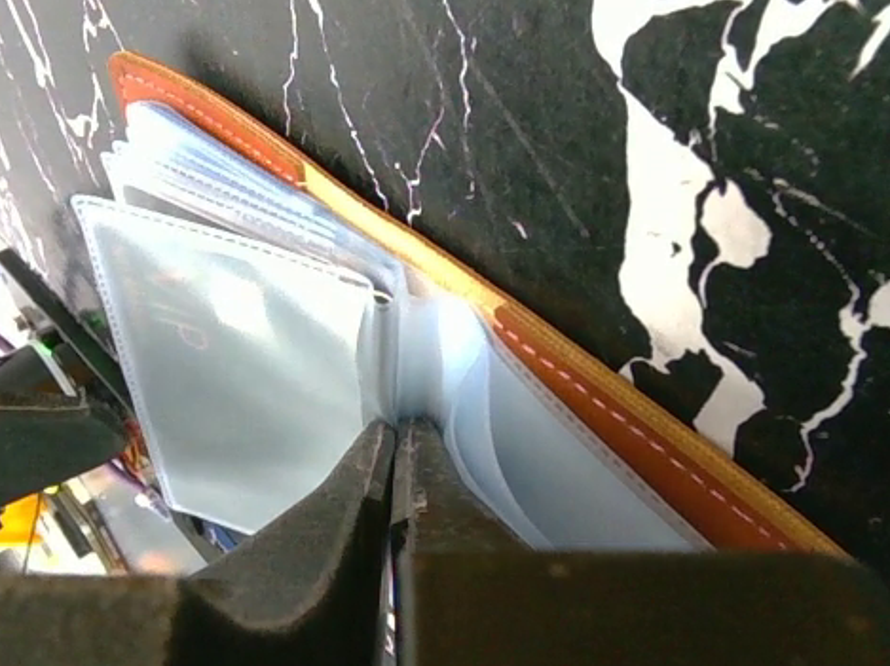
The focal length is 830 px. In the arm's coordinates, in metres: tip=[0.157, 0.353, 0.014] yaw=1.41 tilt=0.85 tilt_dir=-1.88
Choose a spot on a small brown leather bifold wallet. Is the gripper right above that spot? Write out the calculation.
Small brown leather bifold wallet: pixel (300, 325)
Spot straight below the gripper: (422, 418)
Gap right in the image ≈ -0.015 m
Gap up in the image ≈ 0.022 m
Image right, in the arm's axes = (cos(yaw), sin(yaw)) = (cos(1.41), sin(1.41)) = (0.160, 0.987)
Image up, in the arm's axes = (-sin(yaw), cos(yaw)) = (-0.987, 0.160)
Move = gap right · image right + gap up · image up = -0.015 · (0.160, 0.987) + 0.022 · (-0.987, 0.160) = (-0.024, -0.011) m
Goal = tip + move = (0.157, 0.353) + (-0.024, -0.011) = (0.133, 0.342) m
Length of the move = √((-0.024)² + (-0.011)²) = 0.026 m
Lined up (within 0.02 m)? 0.026 ≥ 0.02, so no
